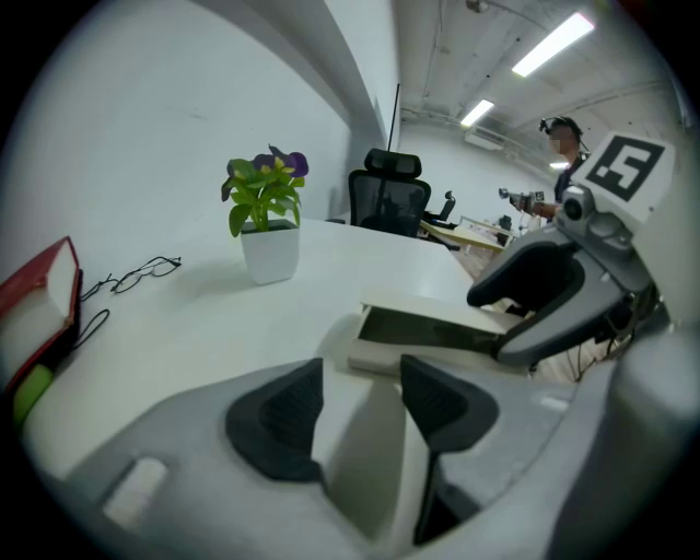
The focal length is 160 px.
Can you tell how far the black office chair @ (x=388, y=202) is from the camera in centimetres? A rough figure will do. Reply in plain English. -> 92 cm, roughly.
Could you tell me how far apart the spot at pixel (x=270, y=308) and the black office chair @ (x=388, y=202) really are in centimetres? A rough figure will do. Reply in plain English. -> 96 cm or so.
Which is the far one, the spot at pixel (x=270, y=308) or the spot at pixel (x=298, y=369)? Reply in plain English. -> I'd go with the spot at pixel (x=270, y=308).
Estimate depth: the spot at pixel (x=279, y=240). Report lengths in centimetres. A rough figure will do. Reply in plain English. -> Roughly 17 cm.
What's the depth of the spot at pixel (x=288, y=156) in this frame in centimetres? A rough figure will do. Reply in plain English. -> 14 cm or so.
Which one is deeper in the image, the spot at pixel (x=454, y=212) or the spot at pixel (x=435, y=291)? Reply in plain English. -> The spot at pixel (x=454, y=212) is the more distant one.
